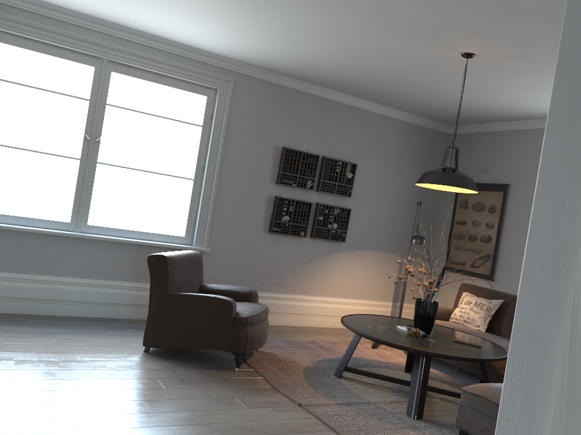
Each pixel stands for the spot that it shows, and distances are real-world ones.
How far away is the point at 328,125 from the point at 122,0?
2750 mm

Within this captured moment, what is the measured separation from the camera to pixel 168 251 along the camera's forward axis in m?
5.54

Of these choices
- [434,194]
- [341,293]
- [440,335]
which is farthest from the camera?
[434,194]

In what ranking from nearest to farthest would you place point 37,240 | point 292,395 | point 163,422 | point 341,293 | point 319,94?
point 163,422 < point 292,395 < point 37,240 < point 319,94 < point 341,293

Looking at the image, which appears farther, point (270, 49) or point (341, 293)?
point (341, 293)

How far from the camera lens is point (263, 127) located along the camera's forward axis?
5.95m

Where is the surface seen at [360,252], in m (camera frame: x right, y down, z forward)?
(0.86, 0.43, 6.74)

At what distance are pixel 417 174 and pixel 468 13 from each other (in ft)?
11.9

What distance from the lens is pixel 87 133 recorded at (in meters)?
5.09

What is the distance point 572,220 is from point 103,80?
4687 millimetres

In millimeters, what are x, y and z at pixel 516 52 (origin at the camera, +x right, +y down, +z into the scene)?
(1700, -1243, 4144)

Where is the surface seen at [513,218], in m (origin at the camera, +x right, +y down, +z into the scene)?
(2.53, 0.01, 6.28)

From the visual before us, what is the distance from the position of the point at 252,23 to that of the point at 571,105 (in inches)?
137

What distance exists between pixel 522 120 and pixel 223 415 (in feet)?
15.8

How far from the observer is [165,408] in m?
3.26

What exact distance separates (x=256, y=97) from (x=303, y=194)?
3.97 ft

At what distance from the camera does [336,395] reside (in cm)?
401

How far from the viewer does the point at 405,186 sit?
23.0ft

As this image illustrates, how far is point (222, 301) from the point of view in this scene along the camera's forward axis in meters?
4.19

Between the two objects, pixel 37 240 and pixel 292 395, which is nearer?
pixel 292 395

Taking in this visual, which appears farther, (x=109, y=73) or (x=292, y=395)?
(x=109, y=73)

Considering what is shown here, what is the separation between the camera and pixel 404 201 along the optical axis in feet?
23.1

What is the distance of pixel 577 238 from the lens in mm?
1295
